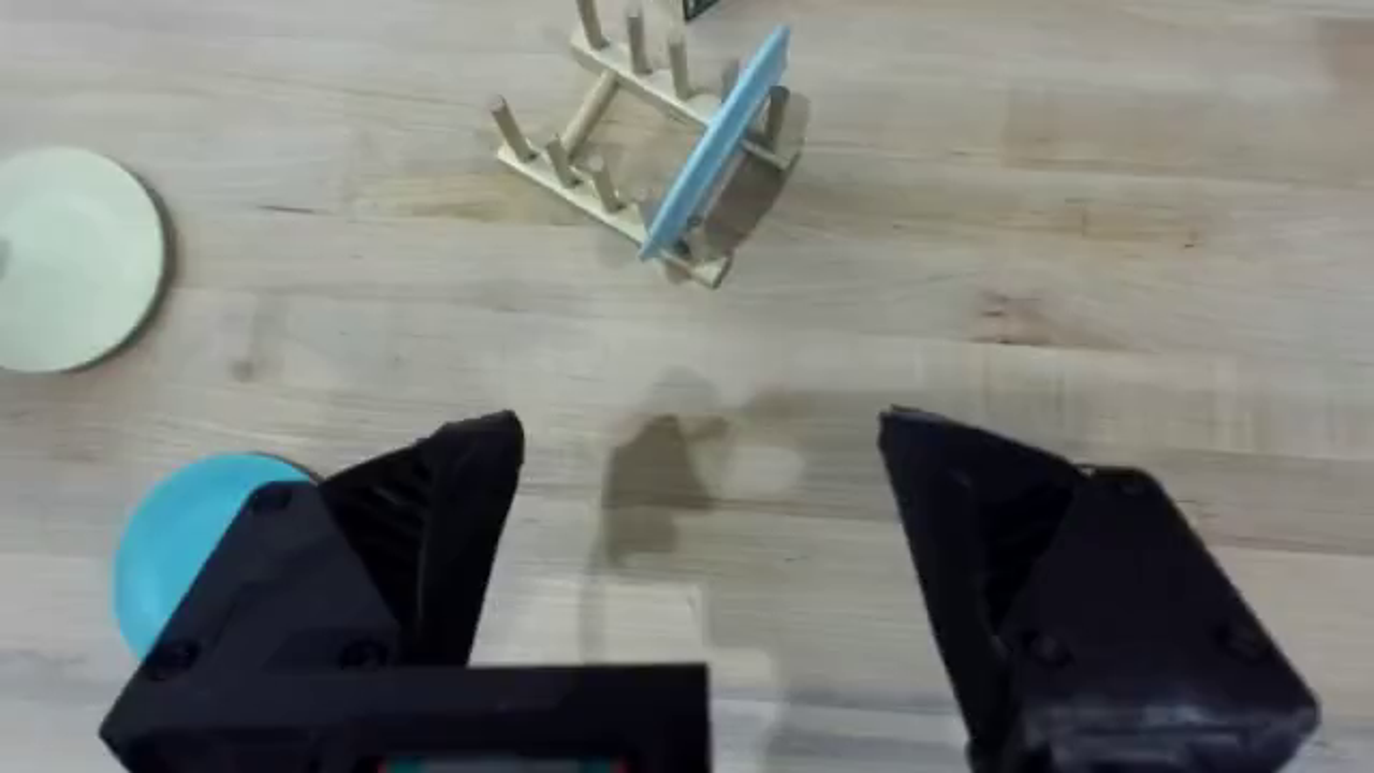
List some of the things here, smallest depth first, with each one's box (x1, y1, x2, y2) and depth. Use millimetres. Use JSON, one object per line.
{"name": "light blue plate", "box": [640, 26, 790, 260], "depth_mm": 291}
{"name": "light blue plate", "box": [114, 453, 311, 657], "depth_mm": 381}
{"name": "cream plate", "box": [0, 148, 165, 374], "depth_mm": 402}

